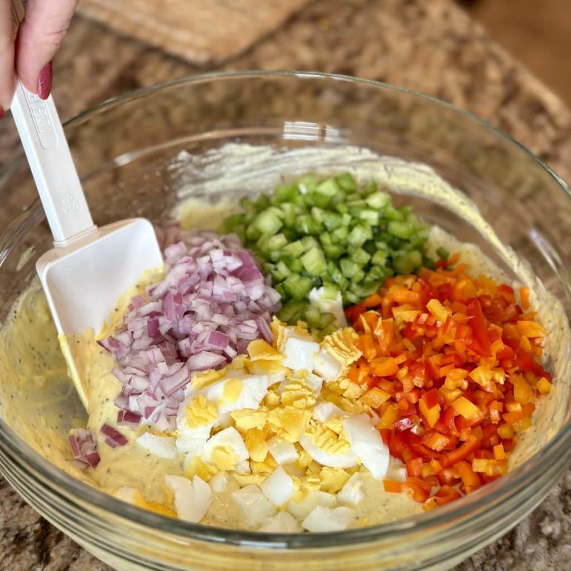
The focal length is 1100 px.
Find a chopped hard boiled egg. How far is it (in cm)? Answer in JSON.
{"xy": [367, 445], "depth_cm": 45.2}
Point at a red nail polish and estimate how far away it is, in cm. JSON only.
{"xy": [44, 81], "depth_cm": 45.1}
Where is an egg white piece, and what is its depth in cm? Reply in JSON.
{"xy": [245, 397], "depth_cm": 45.4}
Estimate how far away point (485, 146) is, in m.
0.565
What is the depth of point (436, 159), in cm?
58.6
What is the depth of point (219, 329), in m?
0.492
